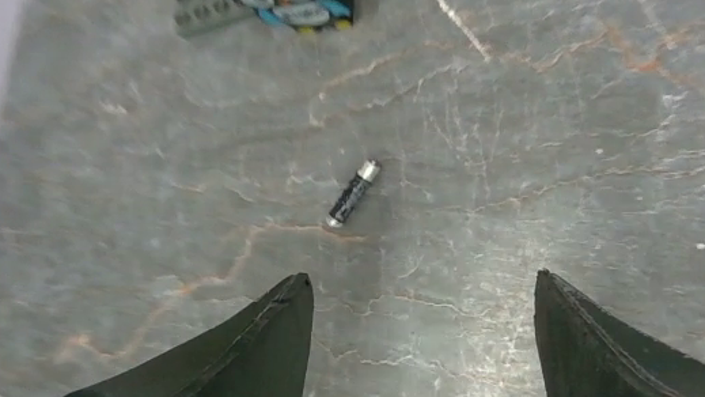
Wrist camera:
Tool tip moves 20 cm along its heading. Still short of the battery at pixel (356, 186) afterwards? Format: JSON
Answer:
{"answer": false}
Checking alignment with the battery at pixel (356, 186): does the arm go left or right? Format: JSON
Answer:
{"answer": "left"}
